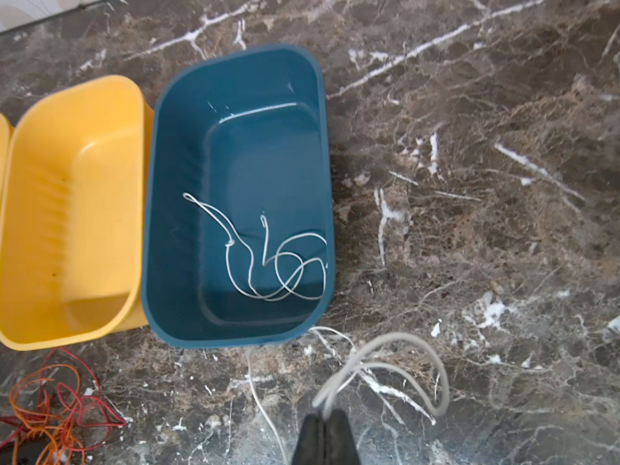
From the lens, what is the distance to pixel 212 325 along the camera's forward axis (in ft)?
0.975

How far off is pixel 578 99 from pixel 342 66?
22.4 centimetres

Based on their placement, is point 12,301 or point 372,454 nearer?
point 372,454

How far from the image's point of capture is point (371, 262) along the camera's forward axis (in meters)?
0.285

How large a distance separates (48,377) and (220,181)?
0.271m

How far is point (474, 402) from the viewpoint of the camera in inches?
9.30

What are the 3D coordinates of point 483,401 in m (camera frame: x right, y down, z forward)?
(0.137, 0.124, 0.235)

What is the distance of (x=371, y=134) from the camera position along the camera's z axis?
12.48 inches

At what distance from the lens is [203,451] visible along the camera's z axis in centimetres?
28.4

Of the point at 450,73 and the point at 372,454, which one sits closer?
the point at 372,454

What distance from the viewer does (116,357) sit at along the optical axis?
1.090ft

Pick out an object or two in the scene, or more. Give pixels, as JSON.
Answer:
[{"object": "white cable", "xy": [266, 243]}]

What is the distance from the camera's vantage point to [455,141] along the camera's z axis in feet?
0.959

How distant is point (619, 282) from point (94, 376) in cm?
48.6

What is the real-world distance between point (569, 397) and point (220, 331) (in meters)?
0.285

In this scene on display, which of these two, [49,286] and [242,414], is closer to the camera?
[242,414]

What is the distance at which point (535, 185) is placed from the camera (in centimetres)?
26.4

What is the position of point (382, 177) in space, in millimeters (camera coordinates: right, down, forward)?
(71, -49, 303)
